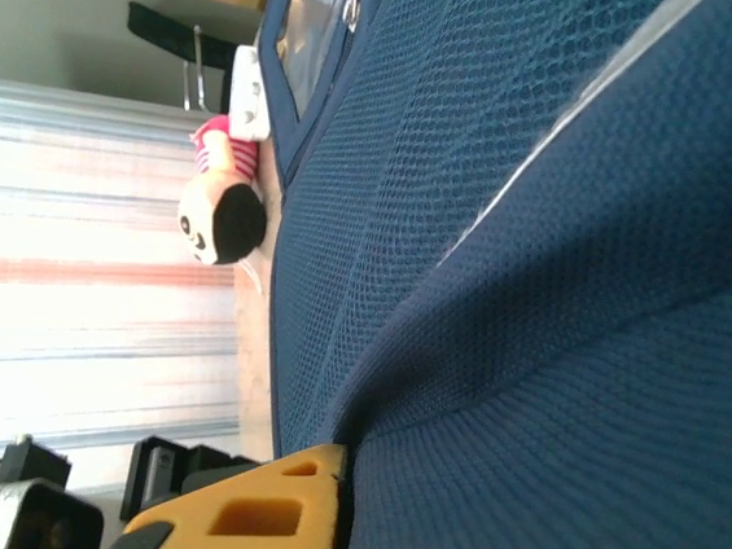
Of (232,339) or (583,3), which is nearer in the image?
(583,3)

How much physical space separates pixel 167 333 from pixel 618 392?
734 mm

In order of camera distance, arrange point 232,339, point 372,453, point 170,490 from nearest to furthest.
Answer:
point 372,453 → point 170,490 → point 232,339

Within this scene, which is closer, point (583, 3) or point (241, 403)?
point (583, 3)

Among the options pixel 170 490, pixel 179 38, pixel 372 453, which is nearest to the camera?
pixel 372 453

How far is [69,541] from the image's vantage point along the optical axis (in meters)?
0.157

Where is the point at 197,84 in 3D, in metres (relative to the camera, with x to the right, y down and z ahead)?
(-0.937, -1.054, 2.818)

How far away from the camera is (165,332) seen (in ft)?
2.369

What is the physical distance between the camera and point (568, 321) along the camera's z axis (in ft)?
0.240

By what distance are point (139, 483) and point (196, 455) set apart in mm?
28

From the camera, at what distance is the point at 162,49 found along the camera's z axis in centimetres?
262.7

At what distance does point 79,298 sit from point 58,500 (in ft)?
1.997

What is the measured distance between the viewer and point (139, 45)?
2581mm

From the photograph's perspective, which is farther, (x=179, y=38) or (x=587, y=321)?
(x=179, y=38)

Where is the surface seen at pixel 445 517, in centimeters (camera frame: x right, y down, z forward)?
(1.0, 3.0, 6.2)

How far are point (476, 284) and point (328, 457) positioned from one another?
3.6cm

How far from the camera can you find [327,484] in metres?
0.072

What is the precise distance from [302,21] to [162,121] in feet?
1.996

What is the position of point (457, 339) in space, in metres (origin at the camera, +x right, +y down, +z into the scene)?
(0.014, 0.010, 0.081)

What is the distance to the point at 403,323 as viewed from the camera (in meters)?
0.087

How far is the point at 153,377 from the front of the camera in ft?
2.295

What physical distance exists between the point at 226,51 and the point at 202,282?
87.56 inches

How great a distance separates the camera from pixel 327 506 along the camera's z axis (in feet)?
0.218
